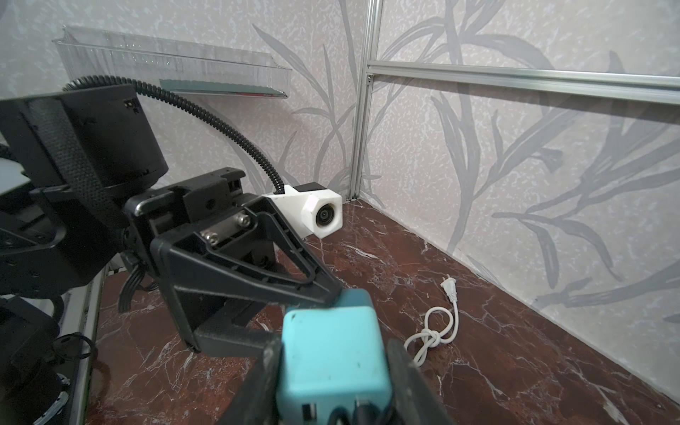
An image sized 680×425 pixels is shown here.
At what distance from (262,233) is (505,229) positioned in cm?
58.5

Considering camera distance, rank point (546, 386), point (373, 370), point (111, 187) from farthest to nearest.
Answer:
point (546, 386), point (111, 187), point (373, 370)

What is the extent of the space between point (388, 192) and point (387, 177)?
46 mm

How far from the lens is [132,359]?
36.5 centimetres

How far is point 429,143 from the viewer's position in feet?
2.100

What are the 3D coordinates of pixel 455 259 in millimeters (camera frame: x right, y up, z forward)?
(336, -114, 644)

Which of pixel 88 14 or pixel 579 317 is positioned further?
pixel 579 317

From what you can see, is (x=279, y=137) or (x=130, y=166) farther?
(x=279, y=137)

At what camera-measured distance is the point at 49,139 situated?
4.84 inches

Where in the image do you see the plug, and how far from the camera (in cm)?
[333, 353], 8.8 cm

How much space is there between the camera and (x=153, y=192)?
0.124 m

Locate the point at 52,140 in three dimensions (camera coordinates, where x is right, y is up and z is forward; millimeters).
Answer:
(-144, 36, 123)

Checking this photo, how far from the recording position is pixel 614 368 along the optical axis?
0.399 metres

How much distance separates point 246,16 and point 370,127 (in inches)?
17.29

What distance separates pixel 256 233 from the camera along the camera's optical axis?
0.141m

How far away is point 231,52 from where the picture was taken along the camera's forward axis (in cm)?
53.0

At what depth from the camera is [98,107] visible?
135 millimetres

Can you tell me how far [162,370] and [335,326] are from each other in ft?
1.315
